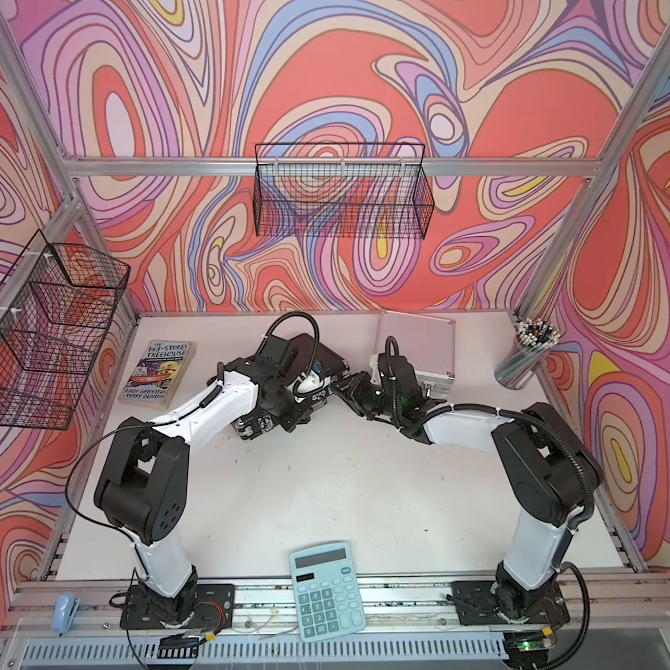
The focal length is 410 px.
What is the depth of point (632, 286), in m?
0.840
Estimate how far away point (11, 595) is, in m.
0.753
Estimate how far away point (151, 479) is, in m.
0.470
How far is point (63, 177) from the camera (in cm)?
89.9
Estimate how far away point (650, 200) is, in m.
0.798
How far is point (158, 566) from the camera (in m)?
0.563
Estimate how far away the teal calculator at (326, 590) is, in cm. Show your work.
Physical span ~ 12.1 cm
Edge pixels: (293, 596), (358, 584)
Apparent span = sqrt((358 - 293)**2 + (596 - 584)**2) = 66 px
Distance from the camera = focal length * physical span / apparent span = 410 * 12.1 / 66 = 75.2 cm
